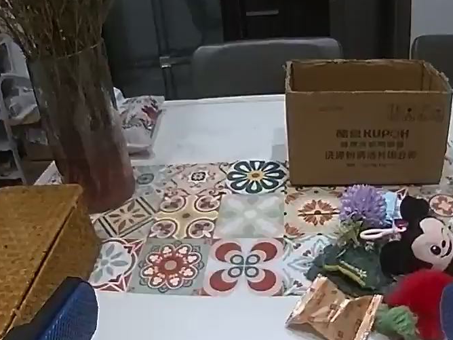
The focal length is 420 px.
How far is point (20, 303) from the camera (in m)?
0.330
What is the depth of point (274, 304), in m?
0.437
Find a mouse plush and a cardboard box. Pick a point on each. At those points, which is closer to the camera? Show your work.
Mouse plush: at (429, 244), depth ≈ 41.0 cm
Cardboard box: at (365, 121), depth ≈ 55.8 cm
Depths: 41.0 < 55.8
Closer to the camera: mouse plush
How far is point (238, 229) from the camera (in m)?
0.555
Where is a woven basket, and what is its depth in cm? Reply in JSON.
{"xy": [30, 238], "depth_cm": 40.7}
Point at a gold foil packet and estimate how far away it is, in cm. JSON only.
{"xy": [339, 317], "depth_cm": 37.8}
